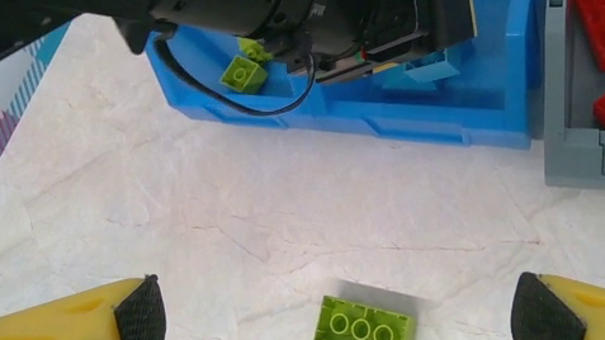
Looking at the image, are the gripper's fingertips to the left or to the right of the lime green lego at [365, 330]?
Answer:
left
Looking at the photo, should the gripper move up or down to increase its distance from the lime green lego at [365, 330]?
Answer:
up
